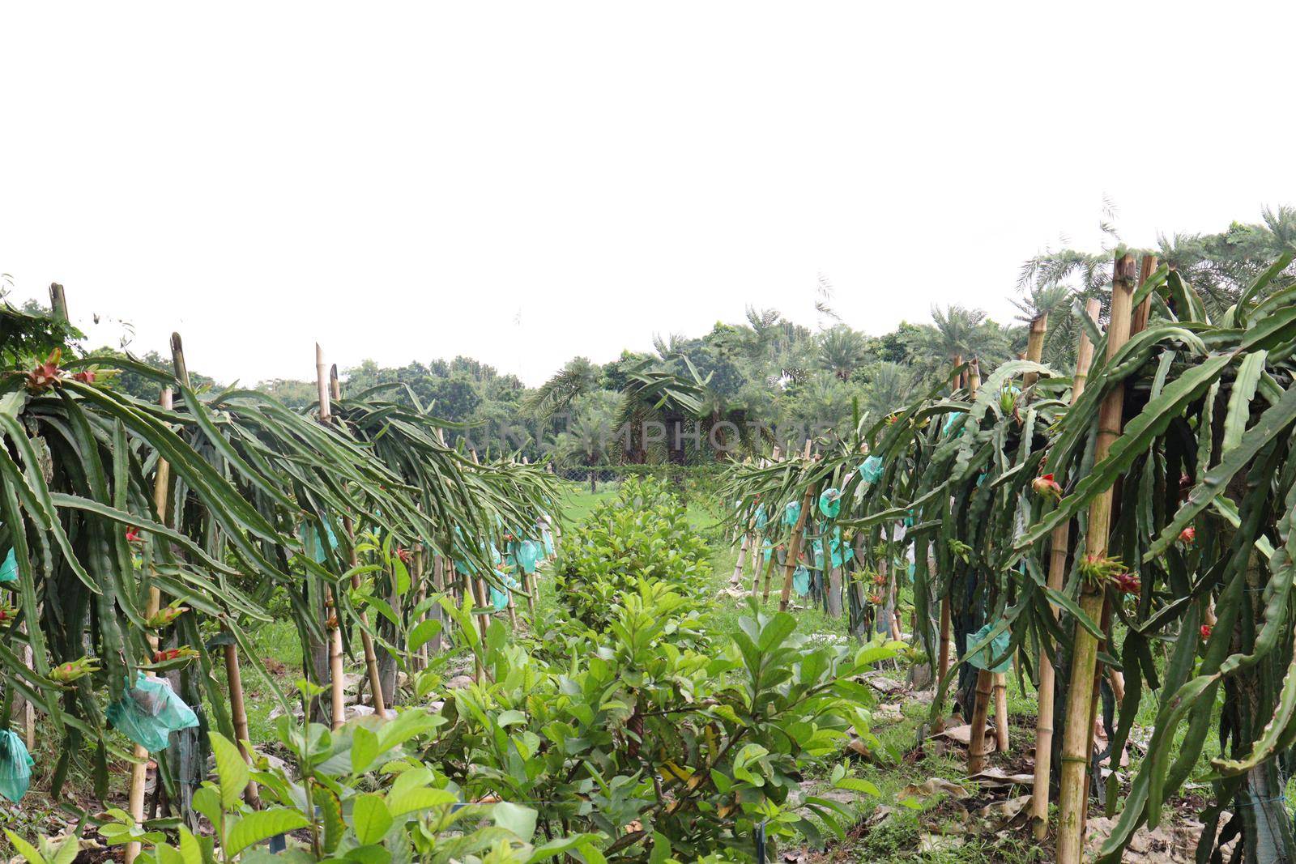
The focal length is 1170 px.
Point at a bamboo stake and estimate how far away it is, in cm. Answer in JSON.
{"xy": [1058, 583], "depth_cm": 449.0}
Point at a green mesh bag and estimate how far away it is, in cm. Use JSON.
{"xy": [151, 712], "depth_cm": 385.0}
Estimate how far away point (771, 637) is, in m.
3.716
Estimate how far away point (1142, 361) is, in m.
3.995
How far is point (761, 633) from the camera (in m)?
3.746
